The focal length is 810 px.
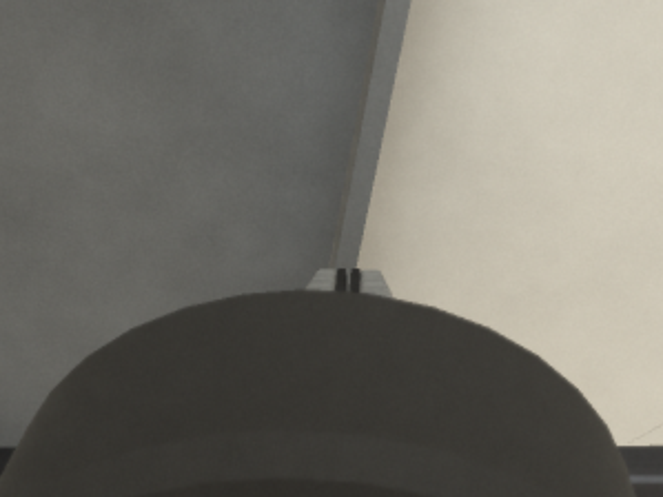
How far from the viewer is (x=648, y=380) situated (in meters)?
0.234

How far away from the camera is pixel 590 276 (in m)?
0.214

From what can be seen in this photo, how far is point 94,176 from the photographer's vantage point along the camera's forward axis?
20.3 cm

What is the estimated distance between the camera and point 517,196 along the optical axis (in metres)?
0.201

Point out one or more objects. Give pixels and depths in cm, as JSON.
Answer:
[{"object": "tray", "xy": [27, 14], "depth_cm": 18.0}]
